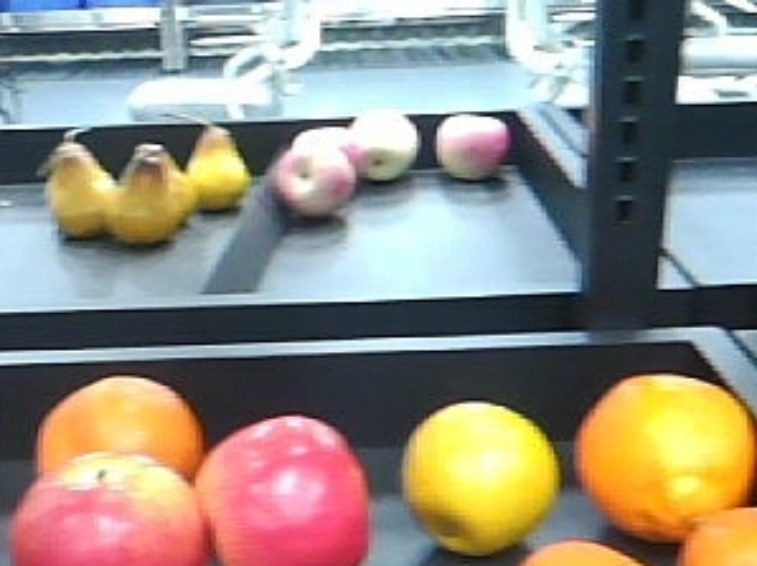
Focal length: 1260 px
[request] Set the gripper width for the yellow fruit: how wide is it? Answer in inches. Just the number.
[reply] 3.2
